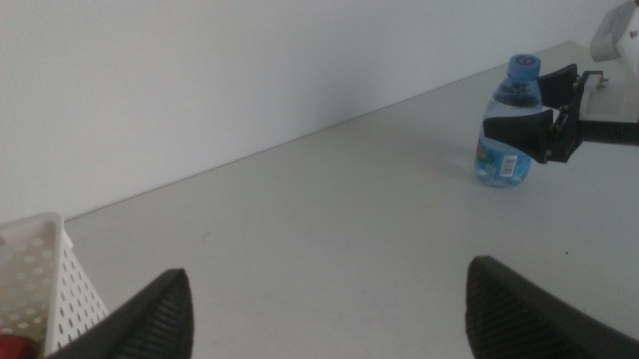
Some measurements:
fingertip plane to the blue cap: 38.8 cm.
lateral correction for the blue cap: Right.
